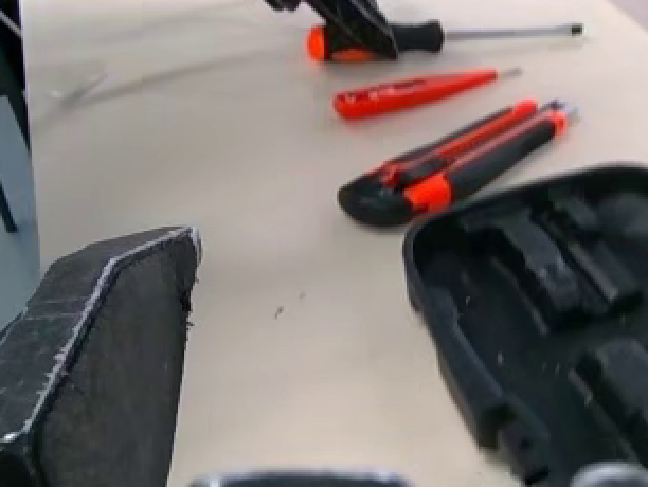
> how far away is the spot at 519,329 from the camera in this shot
Approx. 300 mm
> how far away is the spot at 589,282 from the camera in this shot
Approx. 312 mm
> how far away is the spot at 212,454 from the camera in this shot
Approx. 286 mm
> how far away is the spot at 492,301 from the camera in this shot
Approx. 315 mm
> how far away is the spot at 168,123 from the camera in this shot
Approx. 455 mm
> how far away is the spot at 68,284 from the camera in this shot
Approx. 77 mm
